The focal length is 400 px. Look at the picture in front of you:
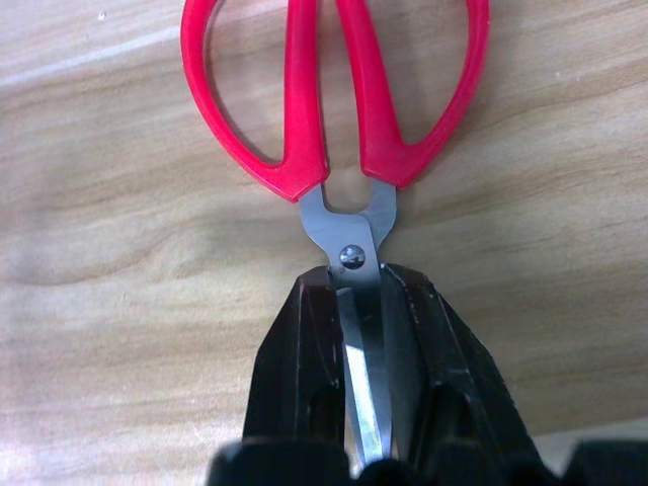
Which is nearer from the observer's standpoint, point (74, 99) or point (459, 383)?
point (459, 383)

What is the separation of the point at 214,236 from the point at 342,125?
0.05 meters

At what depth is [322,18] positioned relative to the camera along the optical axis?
0.402 ft

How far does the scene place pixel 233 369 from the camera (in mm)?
113

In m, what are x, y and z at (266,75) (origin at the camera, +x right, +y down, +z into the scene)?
(-0.018, -0.053, 0.124)

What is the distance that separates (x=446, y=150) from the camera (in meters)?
0.11

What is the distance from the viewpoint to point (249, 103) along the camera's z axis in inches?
4.88

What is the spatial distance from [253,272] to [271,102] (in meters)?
0.05

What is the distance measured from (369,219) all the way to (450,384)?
55 millimetres

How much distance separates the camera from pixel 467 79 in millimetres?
110

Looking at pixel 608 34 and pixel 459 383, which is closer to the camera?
pixel 459 383

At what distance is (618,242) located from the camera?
0.337ft

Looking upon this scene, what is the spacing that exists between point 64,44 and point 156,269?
88 millimetres

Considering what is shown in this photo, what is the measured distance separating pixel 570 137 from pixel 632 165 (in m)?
0.02

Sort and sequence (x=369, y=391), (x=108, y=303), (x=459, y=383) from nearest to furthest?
(x=459, y=383), (x=369, y=391), (x=108, y=303)

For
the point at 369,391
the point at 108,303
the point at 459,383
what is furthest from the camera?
the point at 108,303

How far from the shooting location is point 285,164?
4.54 inches

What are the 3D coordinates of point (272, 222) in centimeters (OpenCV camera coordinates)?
(-1.5, -0.7, 11.6)

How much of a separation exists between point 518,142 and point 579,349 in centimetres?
5.7

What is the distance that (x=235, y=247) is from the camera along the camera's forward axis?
0.12 metres

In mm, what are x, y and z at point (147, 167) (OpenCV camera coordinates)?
(-55, -24, 124)

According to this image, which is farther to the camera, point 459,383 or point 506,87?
point 506,87

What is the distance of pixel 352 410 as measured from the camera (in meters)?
0.10
